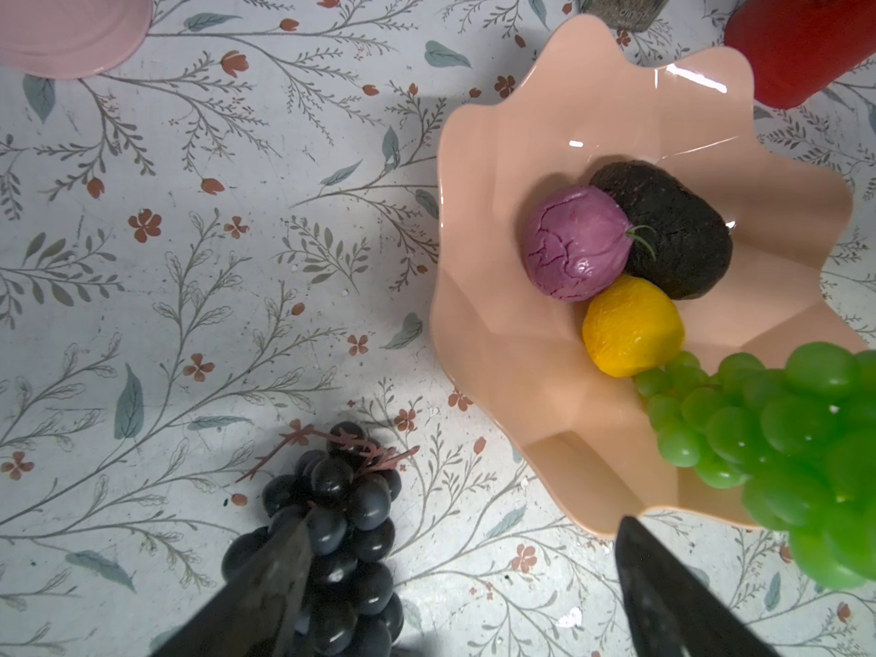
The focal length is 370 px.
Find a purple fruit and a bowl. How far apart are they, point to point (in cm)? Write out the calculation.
Purple fruit: at (578, 238), depth ~ 18.8 cm
Bowl: at (593, 110), depth ~ 22.0 cm
Difference across the image ~ 8.1 cm
Depth difference = 22.0 - 18.8 = 3.2 cm
Distance = sqrt(difference across the image**2 + depth difference**2) = sqrt(8.1**2 + 3.2**2) = 8.7 cm
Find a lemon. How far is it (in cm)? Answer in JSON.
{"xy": [633, 322], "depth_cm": 19.3}
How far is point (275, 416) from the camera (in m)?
0.20
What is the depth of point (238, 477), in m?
0.20
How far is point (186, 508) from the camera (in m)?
0.19
